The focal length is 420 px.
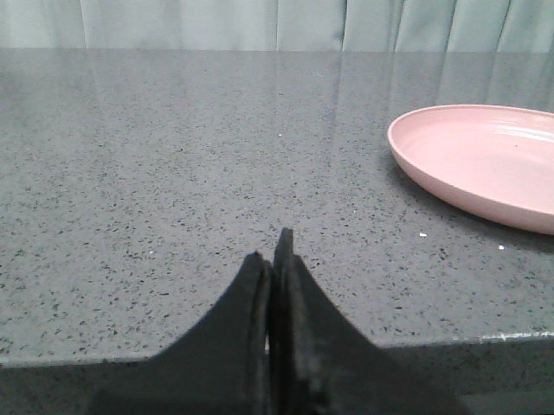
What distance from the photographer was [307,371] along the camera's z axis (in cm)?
6.6

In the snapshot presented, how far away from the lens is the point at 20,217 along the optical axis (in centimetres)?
26.0

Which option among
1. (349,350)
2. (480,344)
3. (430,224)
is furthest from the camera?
(430,224)

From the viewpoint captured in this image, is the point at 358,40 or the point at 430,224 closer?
the point at 430,224

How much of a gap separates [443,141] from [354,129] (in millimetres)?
82

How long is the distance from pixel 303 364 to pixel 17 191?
28.4cm

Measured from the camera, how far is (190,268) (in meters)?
0.22

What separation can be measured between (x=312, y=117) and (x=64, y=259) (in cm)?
27.8

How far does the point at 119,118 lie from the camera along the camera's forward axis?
0.42 meters

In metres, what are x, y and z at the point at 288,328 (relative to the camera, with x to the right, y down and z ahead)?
(0.002, 0.029, 0.087)

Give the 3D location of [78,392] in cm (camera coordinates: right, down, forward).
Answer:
(-8.2, 8.4, 17.6)

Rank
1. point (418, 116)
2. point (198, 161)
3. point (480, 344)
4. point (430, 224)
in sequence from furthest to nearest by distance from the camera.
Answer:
point (418, 116) > point (198, 161) > point (430, 224) > point (480, 344)

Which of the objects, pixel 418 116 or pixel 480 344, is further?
pixel 418 116

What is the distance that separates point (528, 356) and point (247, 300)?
16.2 cm

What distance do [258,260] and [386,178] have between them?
22.0cm

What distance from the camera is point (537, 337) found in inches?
7.32

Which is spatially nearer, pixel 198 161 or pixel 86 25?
pixel 198 161

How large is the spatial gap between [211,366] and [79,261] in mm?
185

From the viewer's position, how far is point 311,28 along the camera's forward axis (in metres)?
0.72

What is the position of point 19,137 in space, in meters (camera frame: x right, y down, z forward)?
(-0.224, -0.044, 0.371)

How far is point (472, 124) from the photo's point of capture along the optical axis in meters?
0.38

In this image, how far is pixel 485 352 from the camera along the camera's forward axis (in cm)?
18.6

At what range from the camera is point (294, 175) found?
0.32 metres
